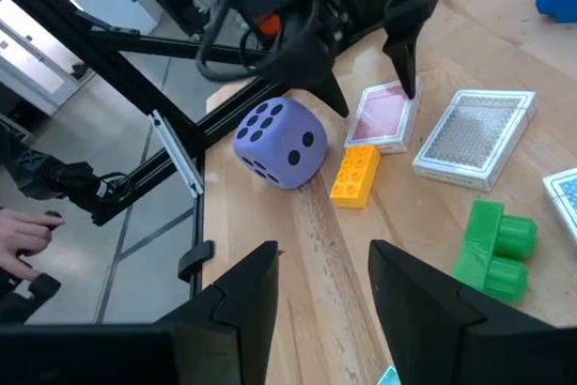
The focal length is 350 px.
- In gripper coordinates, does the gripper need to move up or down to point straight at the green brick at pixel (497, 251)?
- Down.
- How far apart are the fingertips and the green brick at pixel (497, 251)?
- Around 175 mm.
